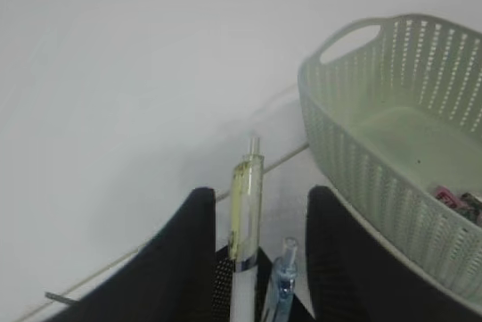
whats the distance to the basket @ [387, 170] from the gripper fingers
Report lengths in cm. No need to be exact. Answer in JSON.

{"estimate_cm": 16}

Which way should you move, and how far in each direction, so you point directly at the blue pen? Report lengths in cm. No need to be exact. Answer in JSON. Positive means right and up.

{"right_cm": 1, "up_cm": -6}

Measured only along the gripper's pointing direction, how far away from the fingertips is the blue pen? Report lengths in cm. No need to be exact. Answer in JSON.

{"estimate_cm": 5}

